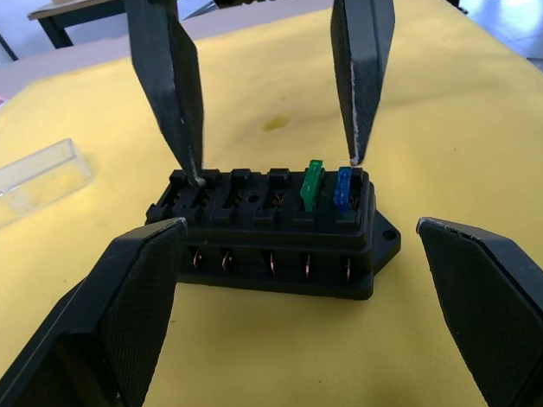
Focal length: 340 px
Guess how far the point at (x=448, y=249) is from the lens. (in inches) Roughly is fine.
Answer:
~3in
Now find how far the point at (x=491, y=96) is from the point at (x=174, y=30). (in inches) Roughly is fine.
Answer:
~8in
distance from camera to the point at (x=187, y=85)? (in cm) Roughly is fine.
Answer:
~12cm
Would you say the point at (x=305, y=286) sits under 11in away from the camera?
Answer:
Yep
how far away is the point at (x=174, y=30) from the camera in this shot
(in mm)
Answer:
~111mm
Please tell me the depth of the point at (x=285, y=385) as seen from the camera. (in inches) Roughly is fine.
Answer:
~4in
